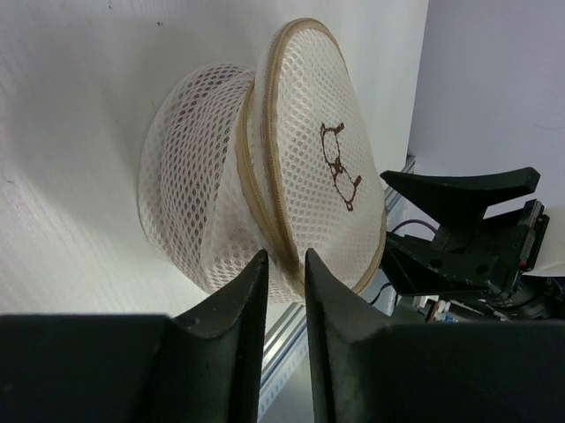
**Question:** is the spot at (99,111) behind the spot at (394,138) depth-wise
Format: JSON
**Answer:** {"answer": false}

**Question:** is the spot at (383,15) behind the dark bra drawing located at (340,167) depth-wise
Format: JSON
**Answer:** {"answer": true}

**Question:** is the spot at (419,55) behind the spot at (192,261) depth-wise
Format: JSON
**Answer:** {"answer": true}

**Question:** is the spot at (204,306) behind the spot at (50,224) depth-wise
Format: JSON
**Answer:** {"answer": false}

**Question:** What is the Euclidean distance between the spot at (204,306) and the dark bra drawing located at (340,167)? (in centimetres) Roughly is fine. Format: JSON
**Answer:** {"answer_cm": 14}

